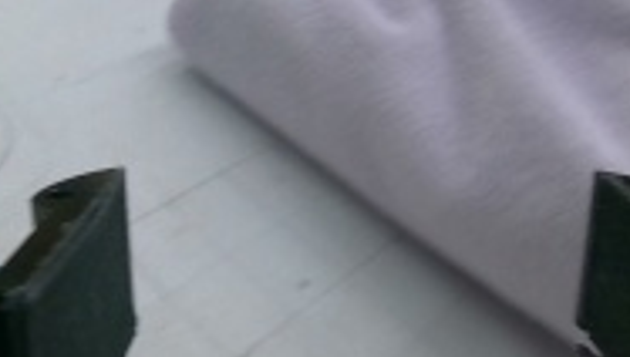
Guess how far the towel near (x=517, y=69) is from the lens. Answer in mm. Close to 181mm.
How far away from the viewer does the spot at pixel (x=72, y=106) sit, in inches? About 8.6in.
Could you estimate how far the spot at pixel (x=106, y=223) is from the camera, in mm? 94mm, roughly.
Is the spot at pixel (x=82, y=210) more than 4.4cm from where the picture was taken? Yes
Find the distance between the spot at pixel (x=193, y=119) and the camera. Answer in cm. Roughly 22.4cm from the viewpoint.
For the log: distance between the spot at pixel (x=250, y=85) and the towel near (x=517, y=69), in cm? Close to 7.6cm.
